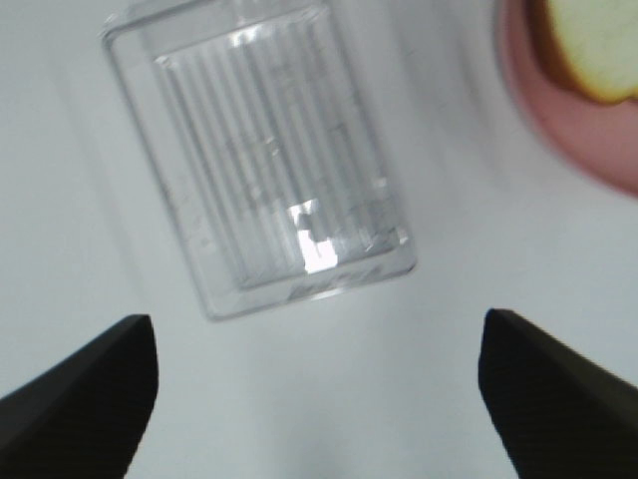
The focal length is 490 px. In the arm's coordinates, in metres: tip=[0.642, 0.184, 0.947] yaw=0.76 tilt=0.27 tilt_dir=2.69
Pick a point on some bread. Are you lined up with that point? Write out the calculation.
Bread: pixel (585, 39)
Where the gripper would land: (341, 228)
Error right in the image ≈ 0.141 m
Error up in the image ≈ 0.119 m
Image right, in the arm's axes = (cos(yaw), sin(yaw)) = (cos(0.76), sin(0.76)) = (0.725, 0.689)
Image up, in the arm's axes = (-sin(yaw), cos(yaw)) = (-0.689, 0.725)
Move = error right * image right + error up * image up = 0.141 * (0.725, 0.689) + 0.119 * (-0.689, 0.725) = (0.020, 0.183) m
Goal = tip + move = (0.642, 0.184) + (0.020, 0.183) = (0.662, 0.367) m
Length of the move = sqrt(0.020^2 + 0.183^2) = 0.184 m
Lined up (within 0.02 m)? 0.184 >= 0.02, so no
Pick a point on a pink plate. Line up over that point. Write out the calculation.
Pink plate: pixel (594, 135)
Where the gripper would land: (341, 228)
Error right in the image ≈ 0.157 m
Error up in the image ≈ 0.065 m
Image right, in the arm's axes = (cos(yaw), sin(yaw)) = (cos(0.76), sin(0.76)) = (0.725, 0.689)
Image up, in the arm's axes = (-sin(yaw), cos(yaw)) = (-0.689, 0.725)
Move = error right * image right + error up * image up = 0.157 * (0.725, 0.689) + 0.065 * (-0.689, 0.725) = (0.069, 0.155) m
Goal = tip + move = (0.642, 0.184) + (0.069, 0.155) = (0.711, 0.339) m
Length of the move = sqrt(0.069^2 + 0.155^2) = 0.170 m
Lined up before moving (within 0.02 m)? 0.170 >= 0.02, so no
